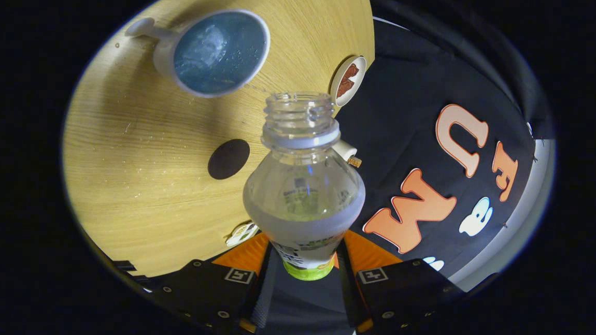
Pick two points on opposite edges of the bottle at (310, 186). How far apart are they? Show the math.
True size ≈ 5.9 cm
Endpoints: (253, 171), (364, 200)
Size in the image = √((364 - 253)² + (200 - 171)²) = 115 px
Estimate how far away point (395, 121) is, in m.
0.606
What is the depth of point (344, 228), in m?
0.079
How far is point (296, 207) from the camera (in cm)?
7.2
